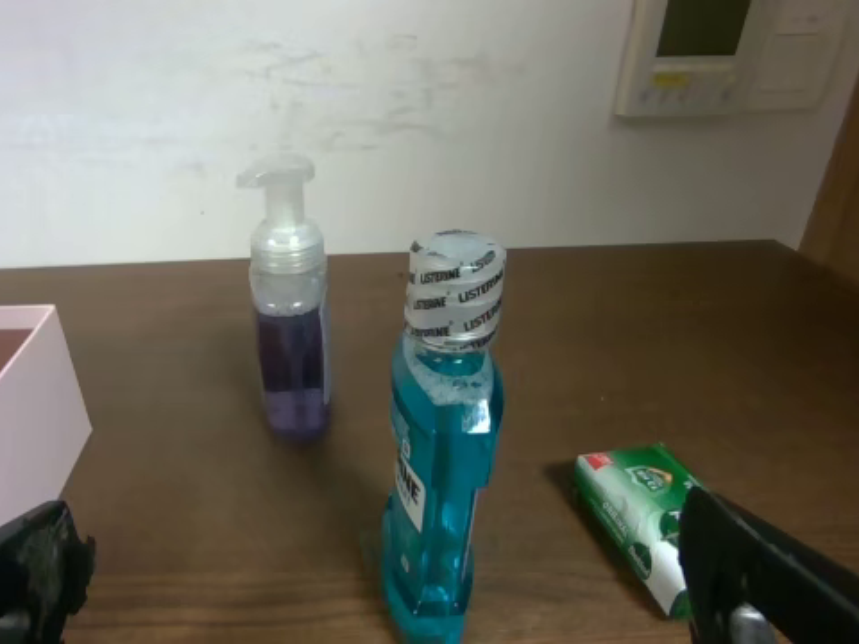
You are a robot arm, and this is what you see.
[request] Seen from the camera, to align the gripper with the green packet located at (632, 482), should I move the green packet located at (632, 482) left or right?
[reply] Left.
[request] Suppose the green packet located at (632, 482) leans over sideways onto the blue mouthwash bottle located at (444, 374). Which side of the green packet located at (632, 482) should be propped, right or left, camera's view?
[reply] Left.
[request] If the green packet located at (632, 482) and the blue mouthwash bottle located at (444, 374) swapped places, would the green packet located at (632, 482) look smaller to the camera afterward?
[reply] No.
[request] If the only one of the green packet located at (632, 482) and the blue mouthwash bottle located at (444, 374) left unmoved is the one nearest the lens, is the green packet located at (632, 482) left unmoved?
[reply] No.
